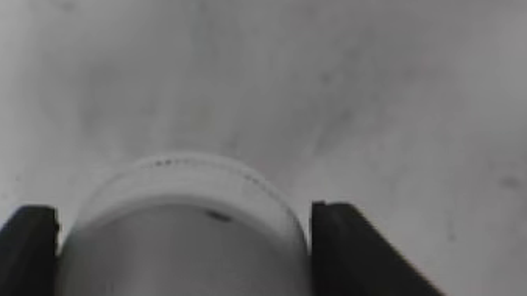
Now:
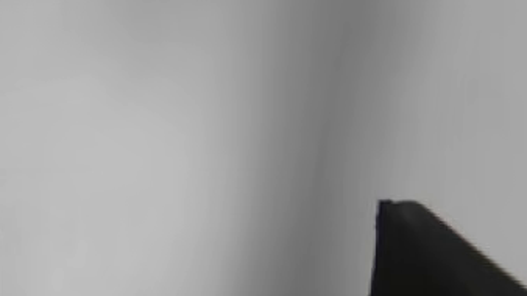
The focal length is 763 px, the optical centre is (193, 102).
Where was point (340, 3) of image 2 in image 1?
out of view
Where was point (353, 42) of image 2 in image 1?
out of view
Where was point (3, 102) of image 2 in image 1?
out of view
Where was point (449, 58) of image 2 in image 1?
out of view
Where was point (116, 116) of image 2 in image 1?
out of view
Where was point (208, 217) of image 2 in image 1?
out of view
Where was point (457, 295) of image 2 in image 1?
on the gripper
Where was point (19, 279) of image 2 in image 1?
out of view
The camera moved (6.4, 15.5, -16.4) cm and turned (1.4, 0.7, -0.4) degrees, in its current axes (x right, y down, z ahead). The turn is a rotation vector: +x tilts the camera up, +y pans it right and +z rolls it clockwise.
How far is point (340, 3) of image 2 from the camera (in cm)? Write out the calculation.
Same point in image 1: out of view, so can't triangulate
Depth by eye ~ 32.0 cm
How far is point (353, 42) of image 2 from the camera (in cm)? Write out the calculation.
Same point in image 1: out of view, so can't triangulate
Depth by eye ~ 32.2 cm
